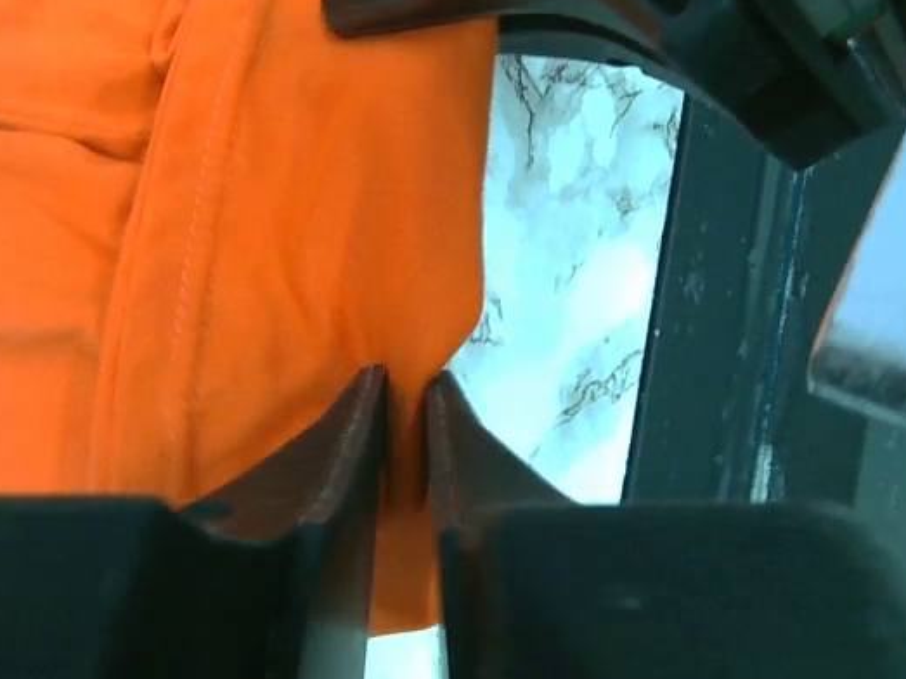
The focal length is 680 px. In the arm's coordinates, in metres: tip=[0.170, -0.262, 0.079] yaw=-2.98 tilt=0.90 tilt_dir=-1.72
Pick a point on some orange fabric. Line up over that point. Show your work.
Orange fabric: pixel (172, 205)
Where the gripper would land: (406, 384)
Gap right in the image ≈ -0.048 m
Gap up in the image ≈ 0.040 m
Image right, in the arm's axes = (cos(yaw), sin(yaw)) = (cos(-2.98), sin(-2.98)) = (-0.987, -0.161)
Image up, in the arm's axes = (-sin(yaw), cos(yaw)) = (0.161, -0.987)
Move = gap right × image right + gap up × image up = -0.048 × (-0.987, -0.161) + 0.040 × (0.161, -0.987) = (0.054, -0.032) m
Target = tip + move = (0.170, -0.262) + (0.054, -0.032) = (0.224, -0.294) m
Distance to move = √(0.054² + (-0.032)²) = 0.063 m
Lined up to begin with (within 0.02 m)? 0.063 ≥ 0.02, so no
